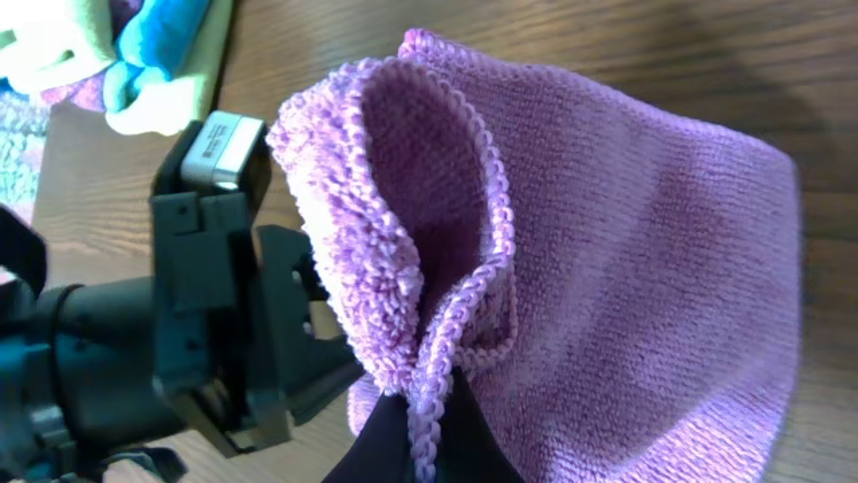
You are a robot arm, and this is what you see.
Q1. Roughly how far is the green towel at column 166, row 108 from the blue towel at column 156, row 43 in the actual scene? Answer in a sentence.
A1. My estimate is 5.6 centimeters.

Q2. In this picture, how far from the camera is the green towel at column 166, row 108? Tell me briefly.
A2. Depth: 34.2 centimeters.

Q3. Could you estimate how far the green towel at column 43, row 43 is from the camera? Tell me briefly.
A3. 30.4 centimeters from the camera.

